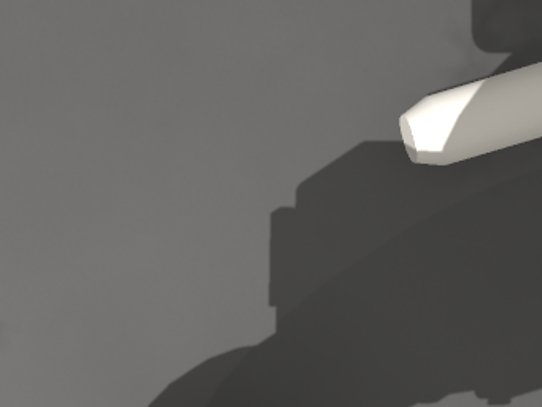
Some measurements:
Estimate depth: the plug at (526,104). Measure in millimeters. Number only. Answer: 163
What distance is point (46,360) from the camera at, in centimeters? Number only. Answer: 17.0
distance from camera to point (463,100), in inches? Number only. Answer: 6.4
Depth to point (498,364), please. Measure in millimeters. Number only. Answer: 176
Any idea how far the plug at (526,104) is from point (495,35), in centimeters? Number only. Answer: 2.2
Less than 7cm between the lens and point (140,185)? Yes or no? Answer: no
